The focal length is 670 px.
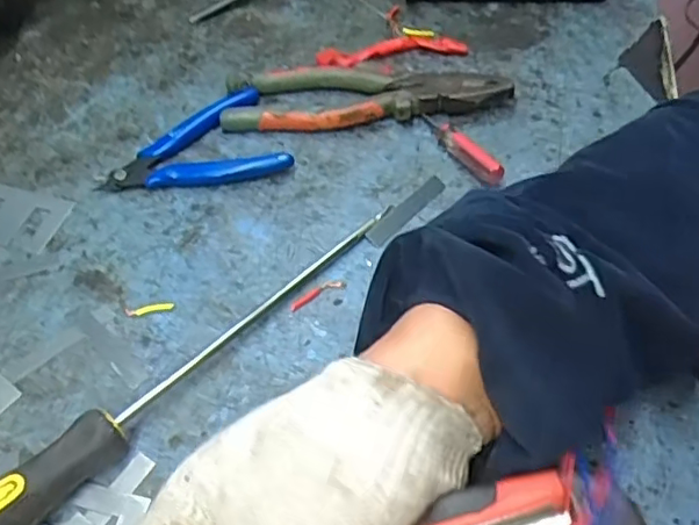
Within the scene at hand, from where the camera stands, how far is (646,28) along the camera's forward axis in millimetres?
519

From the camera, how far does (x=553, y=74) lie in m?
0.487

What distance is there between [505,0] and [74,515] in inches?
18.73

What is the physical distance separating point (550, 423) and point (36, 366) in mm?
262

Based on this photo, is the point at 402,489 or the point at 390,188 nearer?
the point at 402,489

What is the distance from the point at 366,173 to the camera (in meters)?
0.430

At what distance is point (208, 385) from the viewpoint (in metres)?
0.345

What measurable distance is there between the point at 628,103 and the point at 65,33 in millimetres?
433

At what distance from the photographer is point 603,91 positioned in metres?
0.479

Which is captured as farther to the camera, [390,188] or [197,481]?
[390,188]

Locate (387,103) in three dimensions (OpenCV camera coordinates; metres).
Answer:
(0.025, -0.106, 0.449)

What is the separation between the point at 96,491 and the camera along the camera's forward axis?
1.027 feet

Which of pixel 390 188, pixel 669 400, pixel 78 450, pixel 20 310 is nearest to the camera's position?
pixel 78 450

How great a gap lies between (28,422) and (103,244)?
0.114 meters

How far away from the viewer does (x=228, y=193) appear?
423 millimetres

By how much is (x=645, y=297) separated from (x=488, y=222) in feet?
0.223

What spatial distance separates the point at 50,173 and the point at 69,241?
0.064 m

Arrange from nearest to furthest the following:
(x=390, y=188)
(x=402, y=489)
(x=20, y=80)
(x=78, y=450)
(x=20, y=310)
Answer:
1. (x=402, y=489)
2. (x=78, y=450)
3. (x=20, y=310)
4. (x=390, y=188)
5. (x=20, y=80)

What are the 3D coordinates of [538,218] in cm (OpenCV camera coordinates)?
(7.8, -1.8, 27.7)

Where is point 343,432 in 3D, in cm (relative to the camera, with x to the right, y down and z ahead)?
(-0.2, 5.7, 22.7)

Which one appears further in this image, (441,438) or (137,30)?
(137,30)

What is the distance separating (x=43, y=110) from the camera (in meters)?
0.478

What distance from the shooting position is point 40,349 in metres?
0.362
